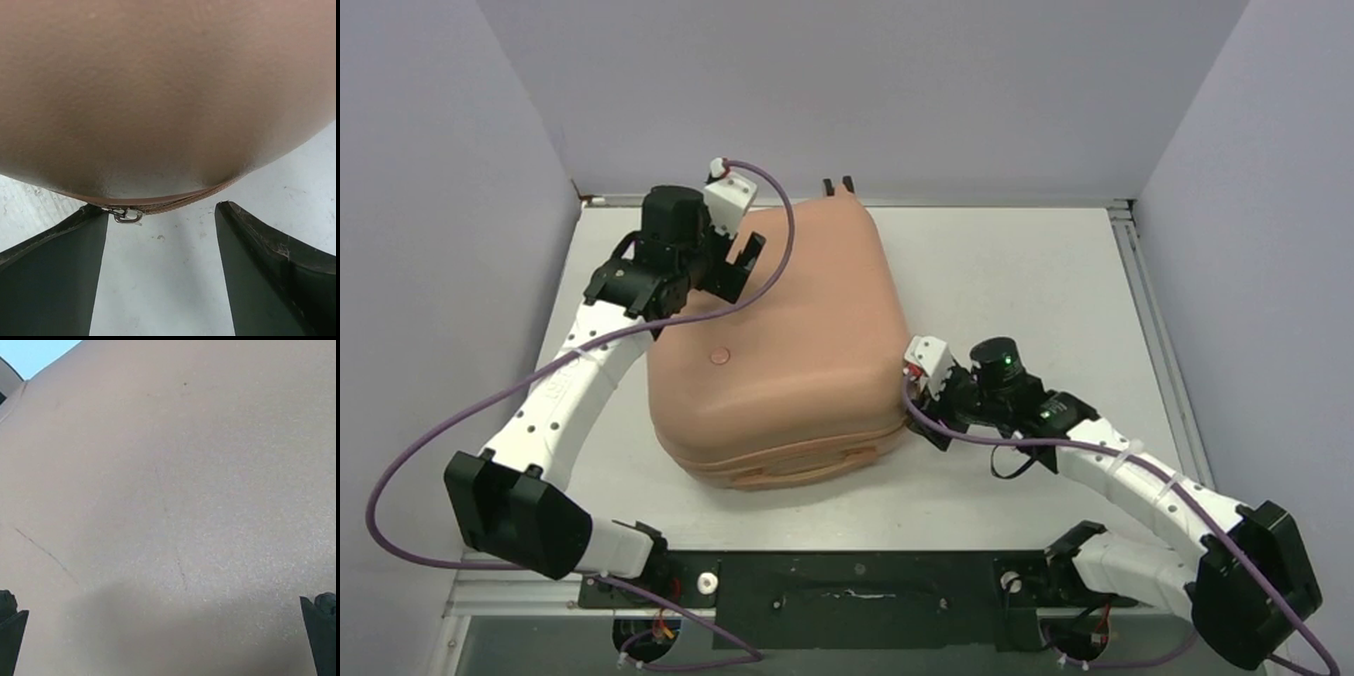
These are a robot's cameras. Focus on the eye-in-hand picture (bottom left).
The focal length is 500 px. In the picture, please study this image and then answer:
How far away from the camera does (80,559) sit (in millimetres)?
188

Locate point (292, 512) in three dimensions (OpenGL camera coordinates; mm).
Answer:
(40, -2, -160)

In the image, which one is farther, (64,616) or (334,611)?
(64,616)

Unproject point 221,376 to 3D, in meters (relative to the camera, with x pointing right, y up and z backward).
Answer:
(0.019, 0.047, -0.182)

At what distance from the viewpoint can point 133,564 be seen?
17.9cm

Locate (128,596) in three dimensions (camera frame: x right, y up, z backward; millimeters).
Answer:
(-14, -32, -178)

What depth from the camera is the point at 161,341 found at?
196mm

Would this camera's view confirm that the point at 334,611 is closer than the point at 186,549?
Yes

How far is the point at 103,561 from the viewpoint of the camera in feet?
0.605

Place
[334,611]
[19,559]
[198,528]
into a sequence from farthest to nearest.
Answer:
[19,559], [198,528], [334,611]

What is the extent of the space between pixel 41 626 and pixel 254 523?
0.296ft

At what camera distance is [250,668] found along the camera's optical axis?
159 millimetres

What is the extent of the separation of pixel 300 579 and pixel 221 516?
0.110 ft

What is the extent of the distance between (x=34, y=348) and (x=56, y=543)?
0.364m

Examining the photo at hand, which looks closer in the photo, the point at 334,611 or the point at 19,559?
the point at 334,611

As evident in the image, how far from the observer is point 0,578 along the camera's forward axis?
7.90 inches

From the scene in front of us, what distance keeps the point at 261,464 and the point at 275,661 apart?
0.064m

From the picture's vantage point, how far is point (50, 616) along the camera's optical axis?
18.9cm

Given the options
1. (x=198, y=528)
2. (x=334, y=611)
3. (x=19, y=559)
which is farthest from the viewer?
(x=19, y=559)

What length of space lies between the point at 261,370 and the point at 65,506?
8.8cm

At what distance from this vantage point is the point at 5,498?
0.207 metres

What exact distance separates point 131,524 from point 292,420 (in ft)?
0.218

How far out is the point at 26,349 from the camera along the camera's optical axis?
0.508m
